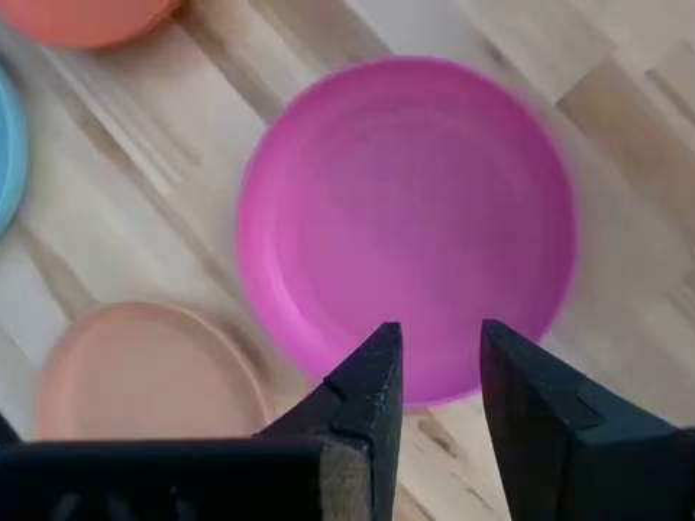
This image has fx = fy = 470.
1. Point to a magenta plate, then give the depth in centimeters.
404,217, 28.3 cm
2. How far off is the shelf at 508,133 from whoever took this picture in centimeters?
no shelf in view
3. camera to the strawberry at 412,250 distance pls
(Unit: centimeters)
not in frame
